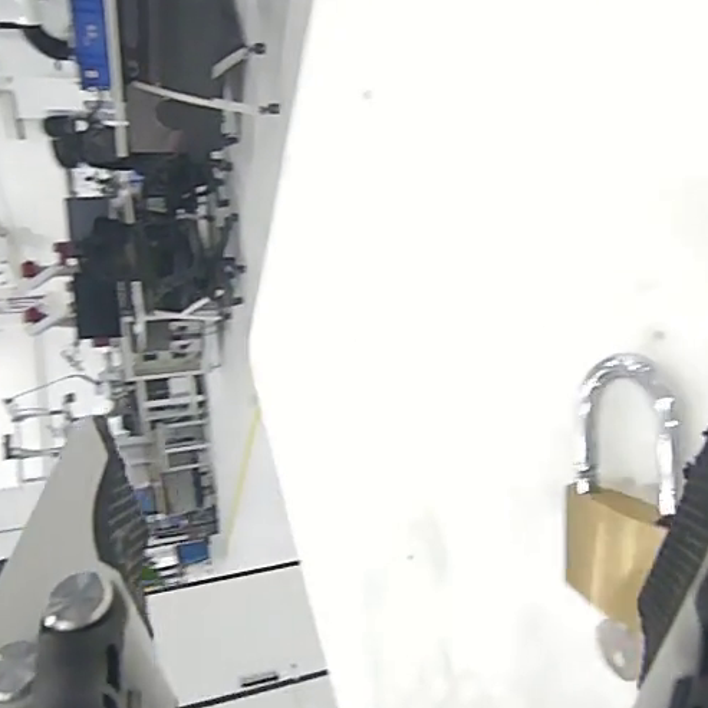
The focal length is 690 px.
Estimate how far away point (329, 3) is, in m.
0.35
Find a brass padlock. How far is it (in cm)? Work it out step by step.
Location: (612, 533)
Opposite edges: (605, 615), (639, 356)
Size in pixels = √((639 − 605)² + (615 − 356)²) = 261 px
Real size ≈ 7.6 cm
Distance = focal length × real size ÷ size in pixels = 690 × 7.6 ÷ 261 = 20.1 cm
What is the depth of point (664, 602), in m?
0.09
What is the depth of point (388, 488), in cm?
38.3
